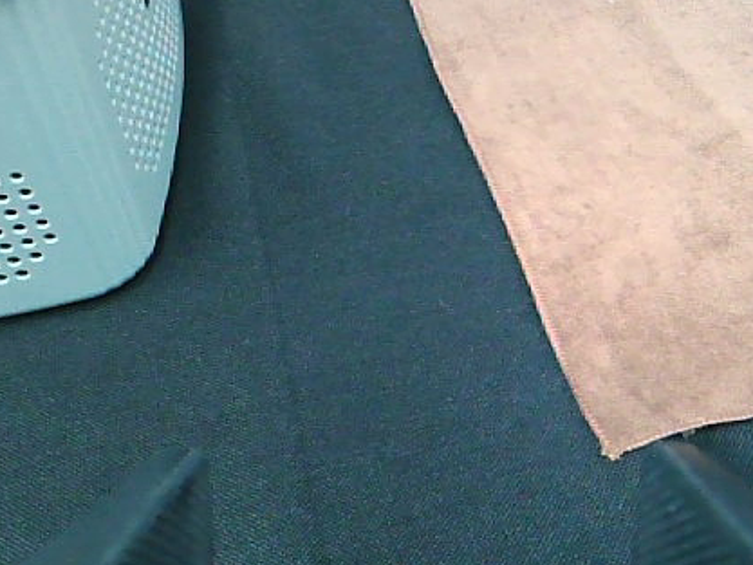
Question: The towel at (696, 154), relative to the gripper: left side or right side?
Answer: right

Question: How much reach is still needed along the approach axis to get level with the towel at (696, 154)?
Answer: about 40.3 centimetres

